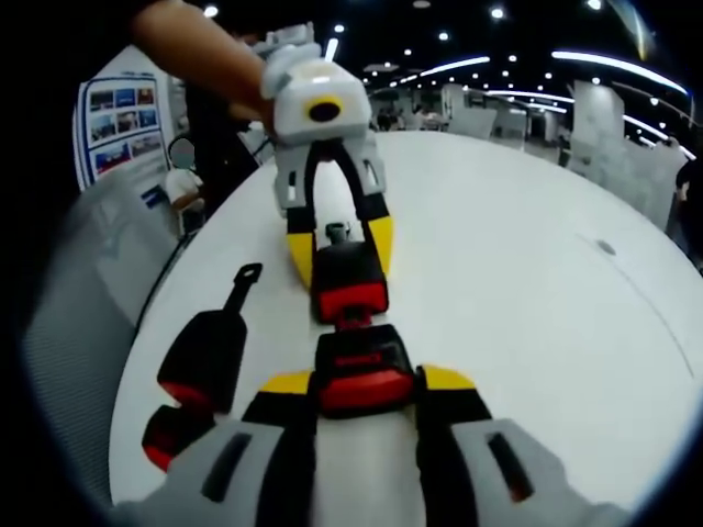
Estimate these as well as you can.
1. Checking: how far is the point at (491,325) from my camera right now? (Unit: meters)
0.140 m
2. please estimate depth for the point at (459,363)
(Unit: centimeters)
12.2 cm
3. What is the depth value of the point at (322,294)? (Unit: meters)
0.146 m
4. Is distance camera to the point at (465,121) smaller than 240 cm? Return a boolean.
true
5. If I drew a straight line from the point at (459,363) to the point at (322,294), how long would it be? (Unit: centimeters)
9.6 cm
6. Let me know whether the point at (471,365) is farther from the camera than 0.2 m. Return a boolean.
false
